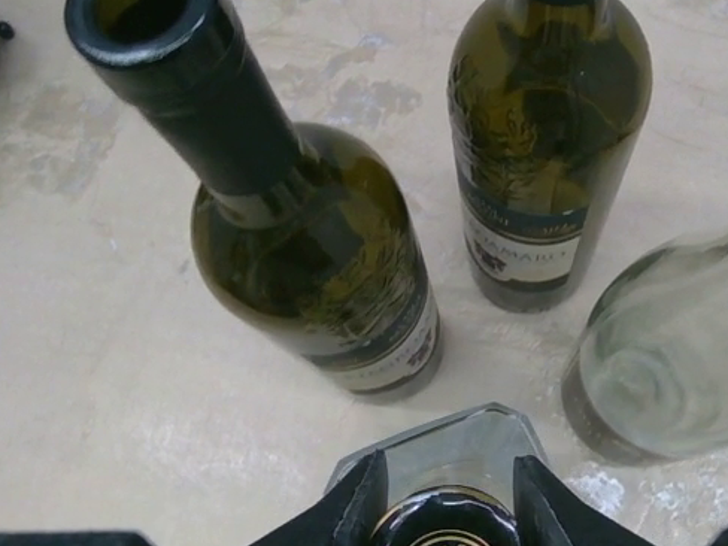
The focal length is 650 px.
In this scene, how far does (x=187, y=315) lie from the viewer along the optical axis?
430 millimetres

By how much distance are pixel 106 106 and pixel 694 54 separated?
0.417 metres

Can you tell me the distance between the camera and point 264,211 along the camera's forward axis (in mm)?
185

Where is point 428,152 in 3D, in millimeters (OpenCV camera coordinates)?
(45, -80, 438)

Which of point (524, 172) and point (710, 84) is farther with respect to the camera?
point (710, 84)

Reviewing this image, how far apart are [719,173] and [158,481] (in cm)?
39.8

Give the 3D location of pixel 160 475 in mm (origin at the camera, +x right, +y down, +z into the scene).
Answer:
(-119, 121, 399)

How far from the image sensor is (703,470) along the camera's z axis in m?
0.338

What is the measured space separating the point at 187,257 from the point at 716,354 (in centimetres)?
34.3

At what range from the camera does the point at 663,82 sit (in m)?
0.425

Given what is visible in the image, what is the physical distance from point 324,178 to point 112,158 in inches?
13.07

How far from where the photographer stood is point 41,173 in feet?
1.600

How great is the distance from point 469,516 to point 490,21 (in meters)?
0.168

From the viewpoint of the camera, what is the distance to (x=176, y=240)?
45.0 centimetres

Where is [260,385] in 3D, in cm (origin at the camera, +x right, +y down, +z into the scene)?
(-6.2, 6.9, 40.6)

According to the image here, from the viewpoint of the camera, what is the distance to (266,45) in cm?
49.2

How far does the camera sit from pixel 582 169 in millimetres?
226

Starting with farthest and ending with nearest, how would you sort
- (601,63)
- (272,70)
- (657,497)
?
(272,70) > (657,497) > (601,63)

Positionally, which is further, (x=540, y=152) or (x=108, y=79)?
(x=540, y=152)

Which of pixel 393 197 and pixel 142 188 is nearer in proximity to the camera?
pixel 393 197

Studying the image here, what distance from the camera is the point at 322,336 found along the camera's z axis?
23.0 centimetres

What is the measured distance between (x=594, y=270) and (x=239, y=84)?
30.1 cm

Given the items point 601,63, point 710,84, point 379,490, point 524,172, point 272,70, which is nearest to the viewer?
point 379,490
